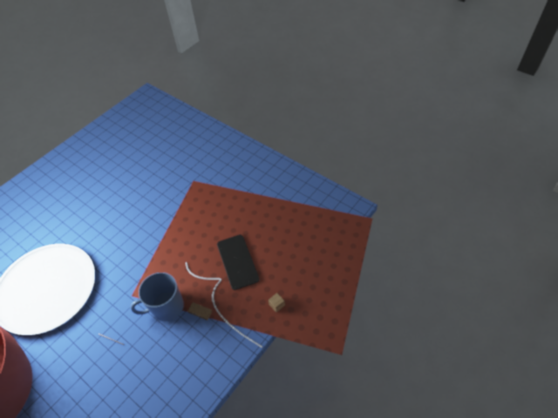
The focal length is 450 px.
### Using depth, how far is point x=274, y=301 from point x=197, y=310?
Approximately 184 mm.

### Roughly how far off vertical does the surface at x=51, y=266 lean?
Approximately 90°.

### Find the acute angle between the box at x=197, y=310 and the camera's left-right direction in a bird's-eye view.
Approximately 23°.

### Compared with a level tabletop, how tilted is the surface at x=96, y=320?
Approximately 0°.

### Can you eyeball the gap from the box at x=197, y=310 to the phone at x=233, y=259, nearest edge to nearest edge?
Approximately 72 mm.

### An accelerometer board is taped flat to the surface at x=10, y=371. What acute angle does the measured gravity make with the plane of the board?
Approximately 2°.

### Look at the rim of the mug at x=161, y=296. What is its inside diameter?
Approximately 82 mm.

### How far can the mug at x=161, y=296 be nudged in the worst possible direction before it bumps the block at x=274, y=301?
Approximately 205 mm.

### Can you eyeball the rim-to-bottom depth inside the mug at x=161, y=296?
Approximately 89 mm.

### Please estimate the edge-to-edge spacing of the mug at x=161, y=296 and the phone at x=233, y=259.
Approximately 119 mm.

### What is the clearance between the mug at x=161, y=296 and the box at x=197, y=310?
Approximately 17 mm.

